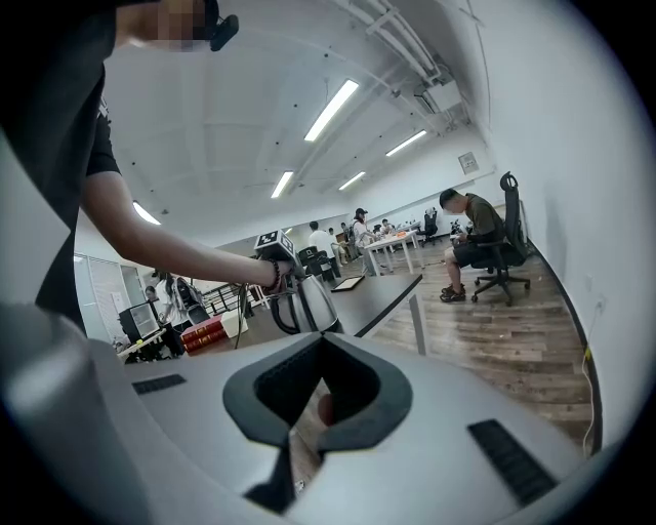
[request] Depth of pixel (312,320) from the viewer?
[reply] 47.7cm
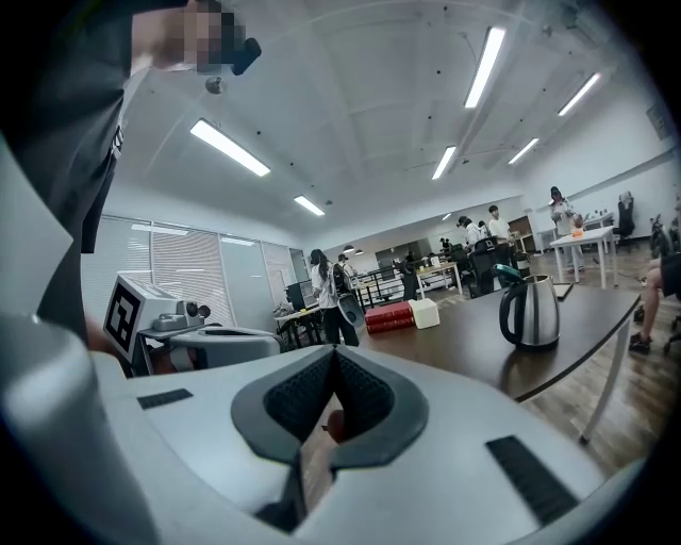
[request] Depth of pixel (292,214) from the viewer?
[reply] 486.4cm
